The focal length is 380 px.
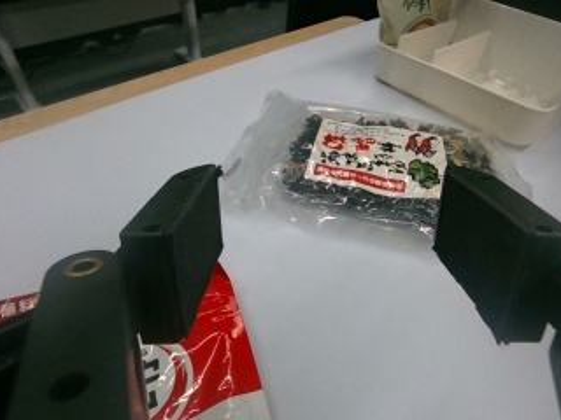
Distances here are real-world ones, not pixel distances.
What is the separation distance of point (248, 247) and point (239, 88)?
0.25 metres

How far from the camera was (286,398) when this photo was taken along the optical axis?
0.21 meters

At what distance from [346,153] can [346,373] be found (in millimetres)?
190

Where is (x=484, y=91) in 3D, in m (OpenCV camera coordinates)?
(0.212, -0.123, 0.379)

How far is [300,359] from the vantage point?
0.23 meters

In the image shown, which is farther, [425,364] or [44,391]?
[425,364]

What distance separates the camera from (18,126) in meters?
0.41

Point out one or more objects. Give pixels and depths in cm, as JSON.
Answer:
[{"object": "red packet", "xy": [216, 368], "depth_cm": 21.6}]

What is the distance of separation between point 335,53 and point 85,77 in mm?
1632

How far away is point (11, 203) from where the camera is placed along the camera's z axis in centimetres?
31.9

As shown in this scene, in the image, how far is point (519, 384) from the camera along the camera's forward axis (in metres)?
0.22

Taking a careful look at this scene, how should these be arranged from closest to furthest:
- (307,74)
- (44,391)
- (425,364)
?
(44,391) → (425,364) → (307,74)

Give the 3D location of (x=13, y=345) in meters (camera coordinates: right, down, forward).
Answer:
(-0.046, 0.023, 0.068)

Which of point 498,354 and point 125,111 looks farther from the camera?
point 125,111

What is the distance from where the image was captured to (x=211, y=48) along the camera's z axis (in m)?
2.04

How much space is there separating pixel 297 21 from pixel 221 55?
1088mm

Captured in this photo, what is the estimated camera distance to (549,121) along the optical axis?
14.33 inches

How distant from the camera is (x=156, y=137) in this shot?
389mm
